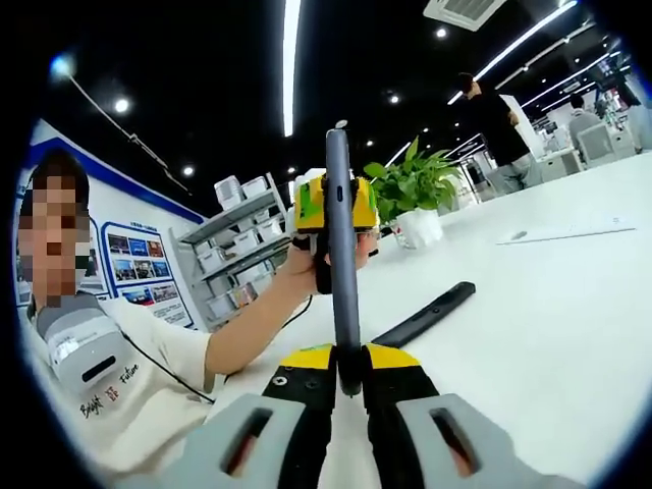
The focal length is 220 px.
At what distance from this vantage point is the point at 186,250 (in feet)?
7.79

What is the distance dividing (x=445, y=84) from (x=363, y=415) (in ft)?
15.26

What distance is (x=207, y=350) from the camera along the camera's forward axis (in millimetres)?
287

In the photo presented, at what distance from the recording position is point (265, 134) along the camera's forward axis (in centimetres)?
280.2

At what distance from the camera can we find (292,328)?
18.86 inches

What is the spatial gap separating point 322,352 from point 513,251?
346mm

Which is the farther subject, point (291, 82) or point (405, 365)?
point (291, 82)

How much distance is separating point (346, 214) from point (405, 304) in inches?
10.50

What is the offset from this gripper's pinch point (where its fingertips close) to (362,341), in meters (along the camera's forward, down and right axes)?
(0.146, 0.071, 0.014)

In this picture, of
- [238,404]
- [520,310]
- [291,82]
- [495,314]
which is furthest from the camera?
[291,82]

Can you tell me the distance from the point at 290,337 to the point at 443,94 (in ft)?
15.94

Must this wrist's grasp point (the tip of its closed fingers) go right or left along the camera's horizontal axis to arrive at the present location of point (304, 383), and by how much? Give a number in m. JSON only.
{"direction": "left", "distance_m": 0.026}

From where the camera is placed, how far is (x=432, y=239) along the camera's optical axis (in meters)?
0.68

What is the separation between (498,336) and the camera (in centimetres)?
14.2

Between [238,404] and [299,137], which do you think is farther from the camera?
[299,137]

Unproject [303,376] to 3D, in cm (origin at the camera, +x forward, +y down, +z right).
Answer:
(7.5, 5.1, -1.6)

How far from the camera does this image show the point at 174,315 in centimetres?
157.7

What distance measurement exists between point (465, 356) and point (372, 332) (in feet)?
0.51

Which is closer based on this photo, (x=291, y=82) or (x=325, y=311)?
(x=325, y=311)

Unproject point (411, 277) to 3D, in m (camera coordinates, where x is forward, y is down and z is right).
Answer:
(0.448, 0.060, 0.147)

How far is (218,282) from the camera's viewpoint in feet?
9.62

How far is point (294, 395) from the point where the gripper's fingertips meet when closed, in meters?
0.07

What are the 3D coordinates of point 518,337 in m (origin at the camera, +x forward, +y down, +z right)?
(0.123, 0.074, 0.146)

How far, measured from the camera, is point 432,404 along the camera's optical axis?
0.166 ft

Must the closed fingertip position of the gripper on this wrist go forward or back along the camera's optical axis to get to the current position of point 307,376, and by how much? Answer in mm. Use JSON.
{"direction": "back", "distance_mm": 53}

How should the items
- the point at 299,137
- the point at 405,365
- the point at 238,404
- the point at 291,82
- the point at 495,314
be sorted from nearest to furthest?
1. the point at 238,404
2. the point at 405,365
3. the point at 495,314
4. the point at 291,82
5. the point at 299,137
